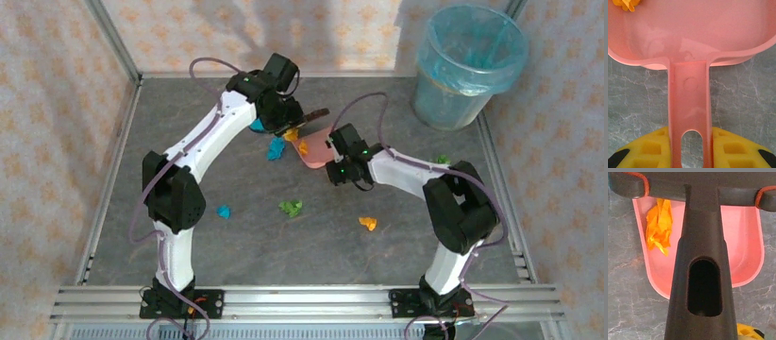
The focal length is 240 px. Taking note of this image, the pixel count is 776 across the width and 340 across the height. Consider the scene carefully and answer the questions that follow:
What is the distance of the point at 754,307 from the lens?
0.34m

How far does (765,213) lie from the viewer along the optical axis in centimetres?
30.9

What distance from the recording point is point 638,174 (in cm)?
14.6

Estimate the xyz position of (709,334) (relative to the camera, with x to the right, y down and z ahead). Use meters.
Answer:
(0.005, 0.024, 0.071)

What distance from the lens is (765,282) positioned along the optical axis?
13.14 inches

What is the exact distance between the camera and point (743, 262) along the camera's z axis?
298 mm

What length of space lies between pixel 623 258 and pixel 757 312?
0.681 ft

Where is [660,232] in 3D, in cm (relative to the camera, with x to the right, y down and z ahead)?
(-3.1, -2.4, 23.5)

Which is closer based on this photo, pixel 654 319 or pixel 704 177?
pixel 704 177

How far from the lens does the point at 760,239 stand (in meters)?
0.28

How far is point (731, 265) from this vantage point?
0.980 ft

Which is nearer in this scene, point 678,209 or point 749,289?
point 678,209

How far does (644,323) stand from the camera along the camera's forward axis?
27.2 centimetres

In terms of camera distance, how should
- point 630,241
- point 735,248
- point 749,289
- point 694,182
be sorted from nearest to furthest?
point 694,182 < point 630,241 < point 735,248 < point 749,289

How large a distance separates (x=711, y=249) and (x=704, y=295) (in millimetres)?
22

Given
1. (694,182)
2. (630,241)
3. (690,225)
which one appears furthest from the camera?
(630,241)

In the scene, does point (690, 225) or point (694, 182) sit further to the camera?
point (694, 182)

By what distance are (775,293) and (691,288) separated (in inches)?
11.38

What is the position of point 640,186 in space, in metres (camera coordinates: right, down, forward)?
(-0.032, -0.043, 0.147)

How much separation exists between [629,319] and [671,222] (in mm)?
119

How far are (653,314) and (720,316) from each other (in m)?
0.21

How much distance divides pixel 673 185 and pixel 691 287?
0.08m

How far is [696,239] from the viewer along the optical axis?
10.5 cm
